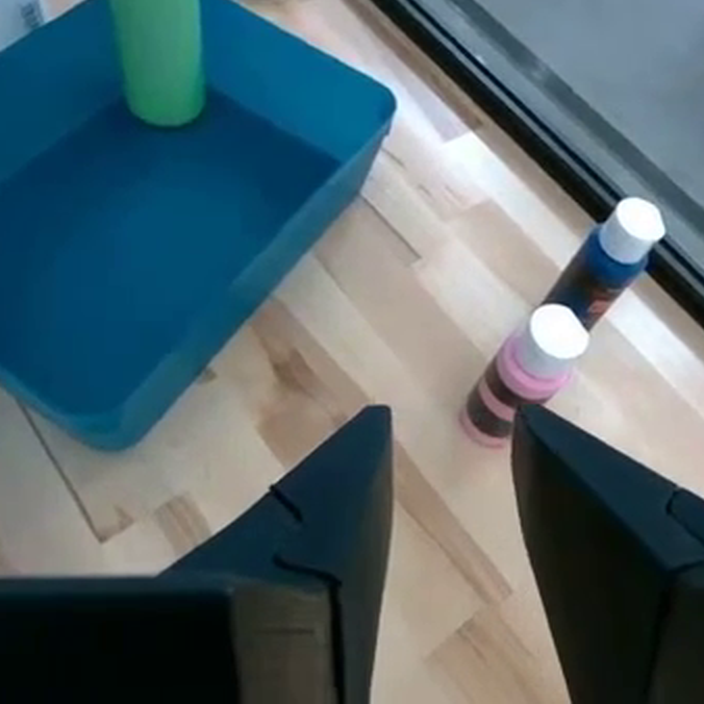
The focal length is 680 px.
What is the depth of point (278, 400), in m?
0.36
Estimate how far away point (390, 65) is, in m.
0.51
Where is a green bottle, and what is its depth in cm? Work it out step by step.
Position in the image: (148, 7)
Endpoints: (120, 41), (201, 36)
Apparent span = √((201 − 120)² + (41 − 36)²) = 81 px
Actual span ≈ 4.5 cm
Distance from the camera = focal length × actual span ÷ apparent span = 680 × 4.5 ÷ 81 = 37.8 cm
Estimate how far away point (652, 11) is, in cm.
219.5
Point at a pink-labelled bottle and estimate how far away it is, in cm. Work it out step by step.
Position in the image: (528, 371)
Endpoints: (498, 353), (548, 399)
Apparent span = √((548 − 498)² + (399 − 353)²) = 68 px
Actual span ≈ 3.1 cm
Distance from the camera = focal length × actual span ÷ apparent span = 680 × 3.1 ÷ 68 = 31.0 cm
